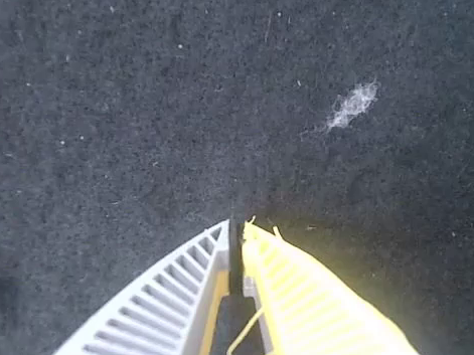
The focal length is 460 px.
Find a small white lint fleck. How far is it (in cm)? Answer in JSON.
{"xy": [353, 106], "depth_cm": 13.6}
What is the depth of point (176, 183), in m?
0.136
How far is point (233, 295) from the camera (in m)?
0.133
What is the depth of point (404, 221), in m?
0.135
